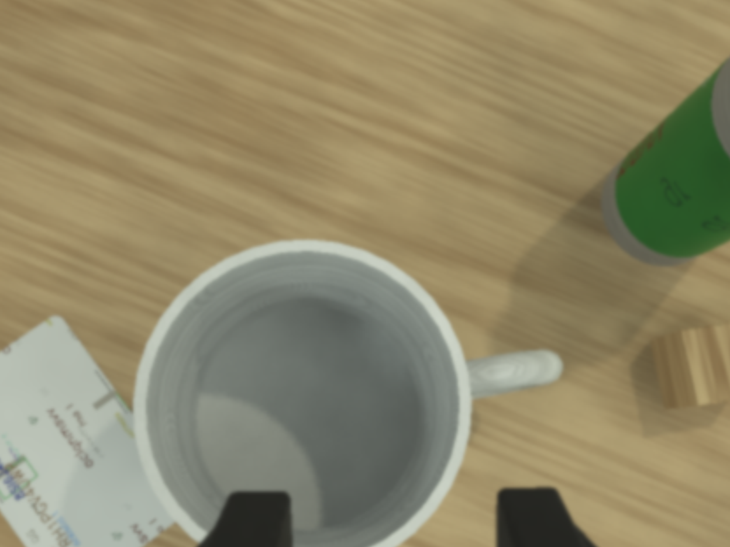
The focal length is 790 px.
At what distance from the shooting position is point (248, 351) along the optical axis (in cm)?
28.6

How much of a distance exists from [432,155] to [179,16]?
4.45 inches

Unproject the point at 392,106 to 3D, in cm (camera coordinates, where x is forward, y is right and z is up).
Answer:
(31.5, 1.1, 6.6)

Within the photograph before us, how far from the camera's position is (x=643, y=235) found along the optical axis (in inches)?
11.31

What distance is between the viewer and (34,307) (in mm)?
290

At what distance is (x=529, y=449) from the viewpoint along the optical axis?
0.288 meters

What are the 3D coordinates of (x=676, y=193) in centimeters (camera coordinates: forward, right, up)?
(25.3, 10.1, 2.6)

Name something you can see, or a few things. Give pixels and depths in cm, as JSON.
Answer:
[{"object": "card", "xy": [55, 454], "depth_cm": 27.8}, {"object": "mug", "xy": [313, 398], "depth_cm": 28.4}]

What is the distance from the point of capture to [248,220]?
11.87 inches

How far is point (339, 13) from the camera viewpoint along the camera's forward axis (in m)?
0.322

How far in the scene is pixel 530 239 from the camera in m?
0.306

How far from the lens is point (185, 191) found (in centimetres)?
30.2
